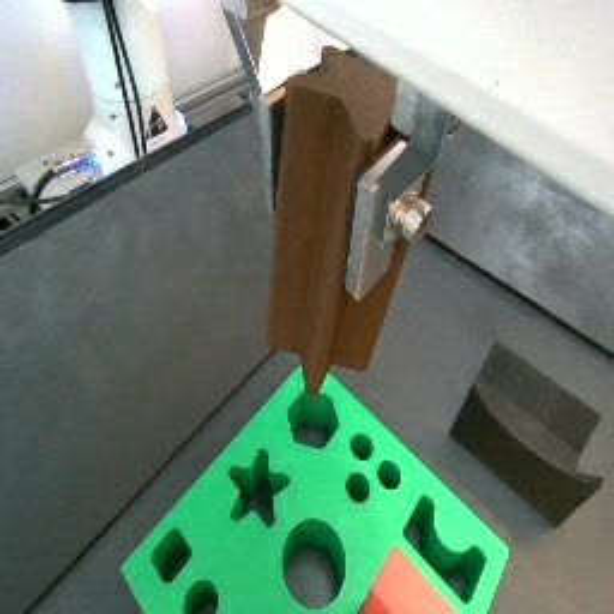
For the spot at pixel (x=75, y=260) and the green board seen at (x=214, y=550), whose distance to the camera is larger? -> spot at pixel (x=75, y=260)
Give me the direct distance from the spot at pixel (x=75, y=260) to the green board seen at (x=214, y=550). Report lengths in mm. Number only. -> 238
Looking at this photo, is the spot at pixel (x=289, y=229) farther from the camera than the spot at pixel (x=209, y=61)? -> nope
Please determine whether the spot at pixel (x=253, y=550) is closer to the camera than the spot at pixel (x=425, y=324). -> yep
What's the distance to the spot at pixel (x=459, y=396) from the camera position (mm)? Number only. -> 455
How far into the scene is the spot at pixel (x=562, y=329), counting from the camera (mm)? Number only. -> 519
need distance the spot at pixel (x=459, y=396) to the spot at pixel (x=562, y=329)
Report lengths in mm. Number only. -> 193
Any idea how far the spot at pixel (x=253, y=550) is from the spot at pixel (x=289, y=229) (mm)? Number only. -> 236
